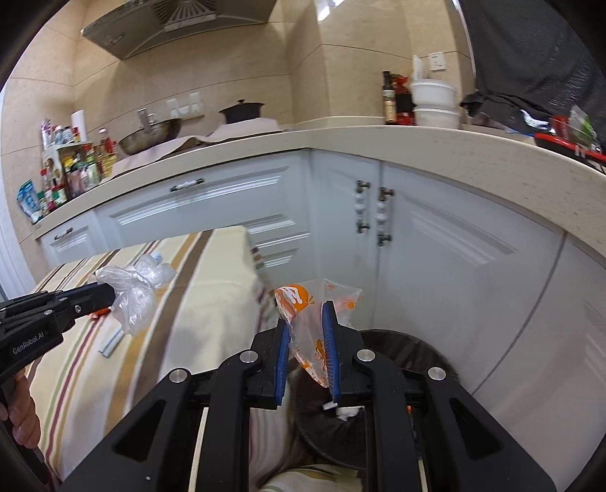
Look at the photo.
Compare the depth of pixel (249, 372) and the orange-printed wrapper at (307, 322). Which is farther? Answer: It would be the orange-printed wrapper at (307, 322).
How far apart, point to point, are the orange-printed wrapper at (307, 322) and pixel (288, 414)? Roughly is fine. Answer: Roughly 28 centimeters.
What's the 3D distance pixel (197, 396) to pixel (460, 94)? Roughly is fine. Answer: Close to 103 centimeters.
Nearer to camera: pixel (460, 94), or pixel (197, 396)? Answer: Pixel (197, 396) is the nearer one.
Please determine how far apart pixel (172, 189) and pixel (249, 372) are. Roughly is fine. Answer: Somewhere around 73 centimeters.
